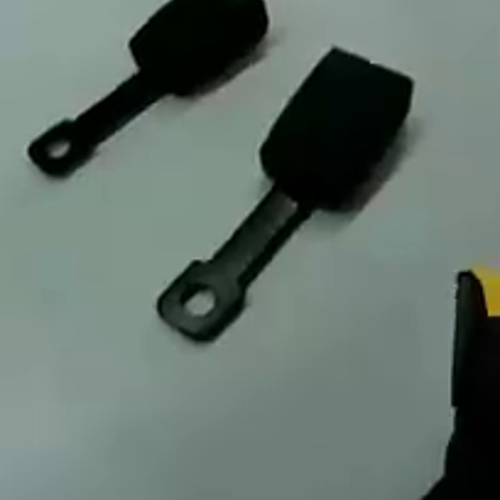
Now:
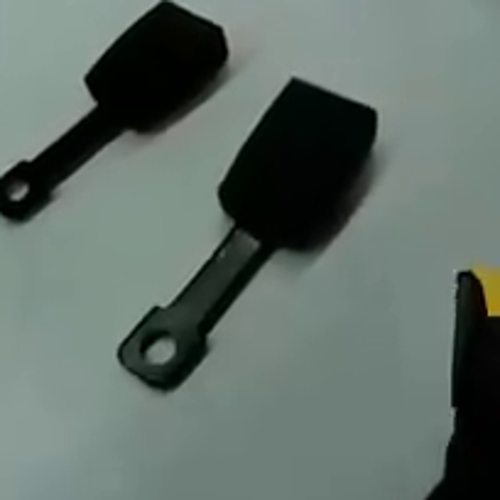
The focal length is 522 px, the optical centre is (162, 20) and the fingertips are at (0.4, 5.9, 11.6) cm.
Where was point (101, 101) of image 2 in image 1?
[143, 66]
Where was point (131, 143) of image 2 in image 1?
[172, 106]
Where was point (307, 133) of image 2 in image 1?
[346, 99]
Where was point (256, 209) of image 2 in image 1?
[295, 171]
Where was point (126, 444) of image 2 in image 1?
[156, 403]
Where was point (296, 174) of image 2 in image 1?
[335, 138]
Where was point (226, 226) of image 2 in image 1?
[266, 186]
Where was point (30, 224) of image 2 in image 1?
[70, 180]
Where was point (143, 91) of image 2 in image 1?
[185, 58]
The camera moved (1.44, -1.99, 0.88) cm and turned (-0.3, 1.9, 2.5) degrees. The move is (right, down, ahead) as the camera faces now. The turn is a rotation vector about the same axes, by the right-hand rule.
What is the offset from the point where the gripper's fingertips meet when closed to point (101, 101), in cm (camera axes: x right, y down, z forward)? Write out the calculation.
Match in image 1: (143, 66)
Lens distortion: small
Without the rotation = (143, 66) rotated by (0.3, -1.9, -2.5) degrees = (128, 64)
Shift in y = 64 − 101 = -37 px
Pixels from centre = 64 − 20 = 44 px
Depth = (focal length × move down − pixels from centre × move ahead) / shift = (522 × (-1.99) − 44 × 0.88) / (-37) = (-1038.78 − 38.72) / (-37) = -1077.5 / (-37) = 29.1 cm
Right of the camera = (x − centre x) × depth / focal length = (101 − 162) × 29.1 / 522 = -3.4 cm
Down from the camera = (y − centre y) × depth / focal length = (101 − 20) × 29.1 / 522 = 4.5 cm
From the fingertips = (right, down, depth) − fingertips = (-3.4, 4.5, 29.1) − (0.4, 5.9, 11.6) = (-3.8, -1.4, 17.5) cm
Between the fingers? no
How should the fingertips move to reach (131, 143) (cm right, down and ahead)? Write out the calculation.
Match in image 1: (172, 106)
Lens distortion: small
Without the rotation = (172, 106) rotated by (0.3, -1.9, -2.5) degrees = (158, 103)
Shift in y = 103 − 143 = -40 px
Pixels from centre = 103 − 20 = 83 px
Depth = (focal length × move down − pixels from centre × move ahead) / shift = (522 × (-1.99) − 83 × 0.88) / (-40) = (-1038.78 − 73.04) / (-40) = -1111.82 / (-40) = 27.8 cm
Right of the camera ≈ -1.7 cm
Down from the camera ≈ 6.7 cm
From the fingertips = (right, down, depth) − fingertips = (-1.7, 6.7, 27.8) − (0.4, 5.9, 11.6) = (-2.1, 0.8, 16.2) cm
Between the fingers? no
